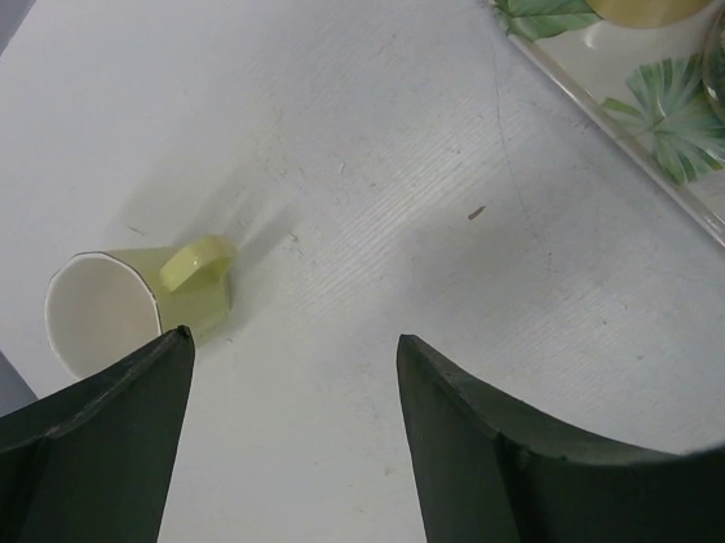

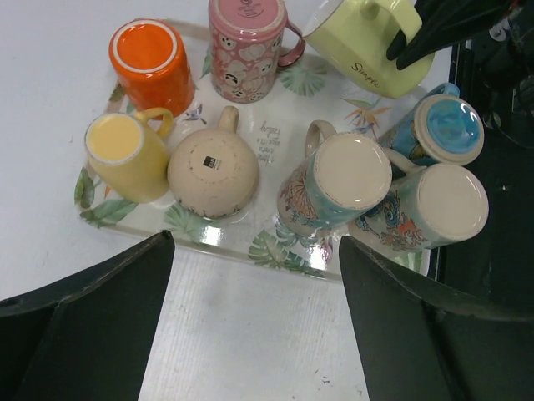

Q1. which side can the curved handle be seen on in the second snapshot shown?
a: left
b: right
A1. a

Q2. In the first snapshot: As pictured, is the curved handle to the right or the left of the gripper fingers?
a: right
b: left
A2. b

